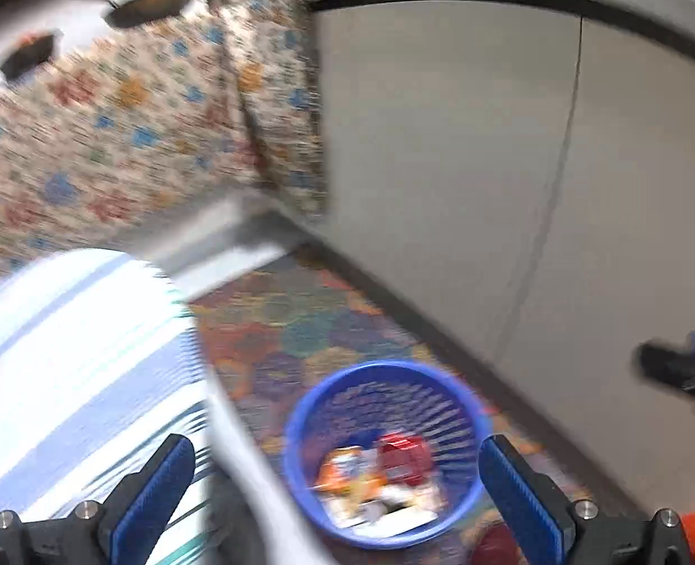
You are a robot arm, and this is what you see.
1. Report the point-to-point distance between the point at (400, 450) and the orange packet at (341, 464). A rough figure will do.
10 centimeters
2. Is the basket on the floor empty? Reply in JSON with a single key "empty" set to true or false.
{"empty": false}
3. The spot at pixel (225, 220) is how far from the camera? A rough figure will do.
108 centimeters
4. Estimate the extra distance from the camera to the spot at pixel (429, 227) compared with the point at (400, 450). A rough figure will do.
14 centimeters
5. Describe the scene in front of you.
A blue plastic basket holding some colorful items, including orange, red and white ones, sits on a floor with a multicolored pattern, next to a plain pale wall or panel. On the left is a surface covered with a striped white and blue cloth, and behind it hangs a floral fabric. The tips of my gripper show at the bottom of the view.
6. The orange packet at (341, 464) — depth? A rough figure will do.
50 centimeters
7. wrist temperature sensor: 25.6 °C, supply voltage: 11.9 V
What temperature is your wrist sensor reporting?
My wrist sensor is reporting 25.6 °C.
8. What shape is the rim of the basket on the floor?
The rim of the basket is round.
